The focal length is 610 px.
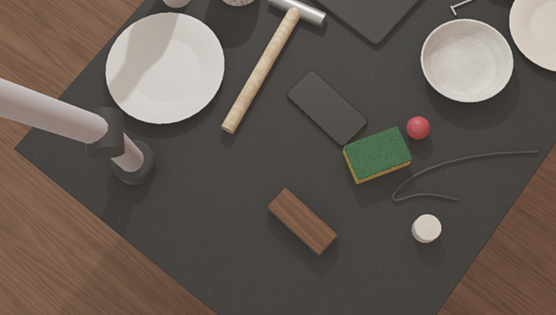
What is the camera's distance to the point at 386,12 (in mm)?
1128

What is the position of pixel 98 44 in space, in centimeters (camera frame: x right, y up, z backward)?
(-55.0, 34.6, -186.0)

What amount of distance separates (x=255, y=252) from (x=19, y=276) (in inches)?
37.58

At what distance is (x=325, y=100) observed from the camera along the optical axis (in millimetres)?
1091

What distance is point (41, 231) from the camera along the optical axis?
67.24 inches

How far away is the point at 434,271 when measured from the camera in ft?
3.31

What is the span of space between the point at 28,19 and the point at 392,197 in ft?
4.56

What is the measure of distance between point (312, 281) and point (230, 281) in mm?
136

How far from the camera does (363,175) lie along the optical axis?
1.02m

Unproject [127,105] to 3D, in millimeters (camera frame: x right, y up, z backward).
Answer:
(-272, 94, -1095)

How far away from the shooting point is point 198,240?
1040 millimetres

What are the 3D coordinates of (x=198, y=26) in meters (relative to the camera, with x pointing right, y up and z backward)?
(-0.147, 0.243, -1.130)

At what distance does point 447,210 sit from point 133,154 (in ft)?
1.75

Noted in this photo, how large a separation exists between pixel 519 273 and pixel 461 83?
0.76 meters

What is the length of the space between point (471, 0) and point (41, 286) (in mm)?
1311

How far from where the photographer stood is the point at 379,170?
3.361 ft

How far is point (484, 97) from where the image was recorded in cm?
105.4

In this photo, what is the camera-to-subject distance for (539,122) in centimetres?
107.1
